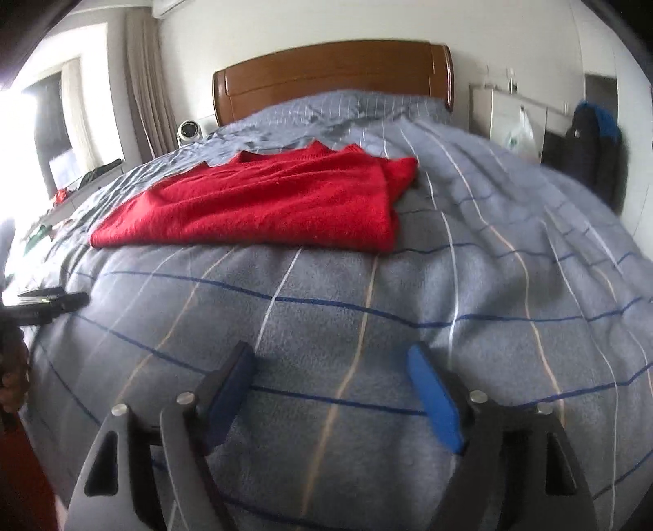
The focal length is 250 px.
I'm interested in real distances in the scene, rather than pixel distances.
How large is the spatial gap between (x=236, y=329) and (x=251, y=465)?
0.193 ft

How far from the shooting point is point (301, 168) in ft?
0.73

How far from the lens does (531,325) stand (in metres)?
0.09

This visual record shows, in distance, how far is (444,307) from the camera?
0.338 ft

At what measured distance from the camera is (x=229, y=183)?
22.4cm

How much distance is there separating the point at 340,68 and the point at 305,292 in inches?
70.75

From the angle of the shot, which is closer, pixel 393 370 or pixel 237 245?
pixel 393 370

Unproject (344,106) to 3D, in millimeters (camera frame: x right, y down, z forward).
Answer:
(72, -895, 1073)

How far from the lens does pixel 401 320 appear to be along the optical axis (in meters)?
0.10

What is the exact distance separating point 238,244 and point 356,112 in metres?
1.20

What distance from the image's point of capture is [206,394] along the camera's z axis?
0.07 meters

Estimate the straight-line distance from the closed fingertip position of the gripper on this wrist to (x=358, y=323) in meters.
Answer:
0.03

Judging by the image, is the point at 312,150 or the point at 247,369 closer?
the point at 247,369

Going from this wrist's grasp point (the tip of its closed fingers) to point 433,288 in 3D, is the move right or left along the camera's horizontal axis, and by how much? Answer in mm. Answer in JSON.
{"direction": "right", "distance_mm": 47}

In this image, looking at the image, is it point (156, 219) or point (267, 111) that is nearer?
point (156, 219)

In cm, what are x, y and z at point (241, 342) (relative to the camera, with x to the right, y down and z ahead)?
(-3.4, 2.4, 9.0)

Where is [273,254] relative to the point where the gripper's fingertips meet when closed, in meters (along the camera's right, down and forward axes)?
(-0.035, -0.051, 0.014)

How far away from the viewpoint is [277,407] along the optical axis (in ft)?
0.25

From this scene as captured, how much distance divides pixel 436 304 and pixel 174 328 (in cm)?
12.2

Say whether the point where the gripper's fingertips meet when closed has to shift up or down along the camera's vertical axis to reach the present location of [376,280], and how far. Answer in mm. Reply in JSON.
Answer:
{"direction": "up", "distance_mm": 36}

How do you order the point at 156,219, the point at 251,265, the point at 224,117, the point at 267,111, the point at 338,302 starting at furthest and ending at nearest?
the point at 224,117 > the point at 267,111 > the point at 156,219 > the point at 251,265 > the point at 338,302

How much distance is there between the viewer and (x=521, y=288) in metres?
0.11

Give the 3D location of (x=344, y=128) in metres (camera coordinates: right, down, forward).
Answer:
(0.038, -0.430, 0.617)

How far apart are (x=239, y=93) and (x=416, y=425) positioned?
214.7 centimetres

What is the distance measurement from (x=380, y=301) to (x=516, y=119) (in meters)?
1.62

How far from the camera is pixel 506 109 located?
2.986ft

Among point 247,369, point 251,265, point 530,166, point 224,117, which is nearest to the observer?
point 247,369
